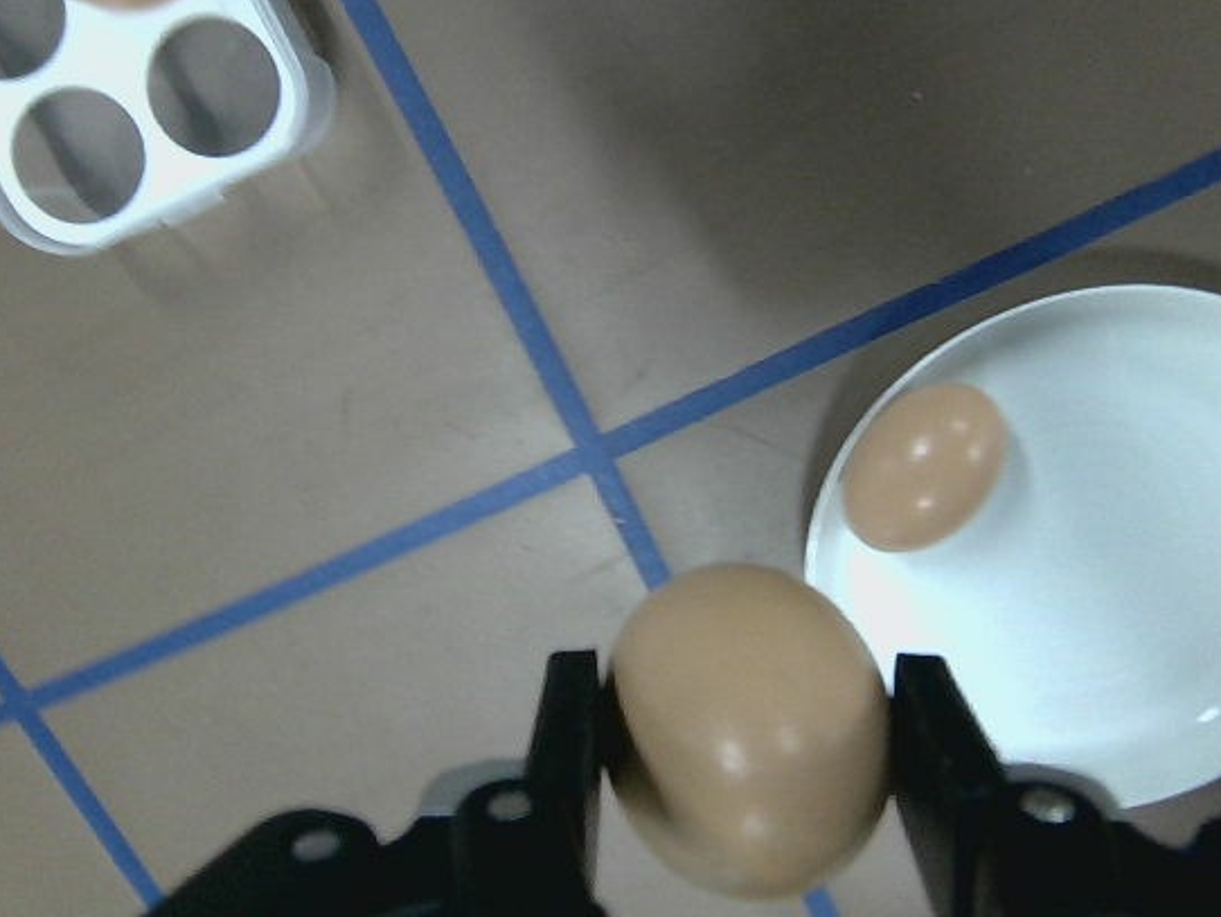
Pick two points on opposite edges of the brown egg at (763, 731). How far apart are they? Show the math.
Physical size ~ 3.4 cm
Endpoints: (625, 731), (886, 731)
Apparent size = 886 - 625 = 261 px
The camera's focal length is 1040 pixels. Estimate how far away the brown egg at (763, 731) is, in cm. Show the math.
Depth = focal length * physical size / apparent size = 1040 * 3.4 / 261 = 13.5 cm
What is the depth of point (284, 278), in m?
0.342
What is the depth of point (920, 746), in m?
0.130
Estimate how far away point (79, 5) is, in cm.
29.0
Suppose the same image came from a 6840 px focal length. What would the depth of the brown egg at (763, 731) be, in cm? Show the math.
Depth = focal length * physical size / apparent size = 6840 * 3.4 / 261 = 89.1 cm
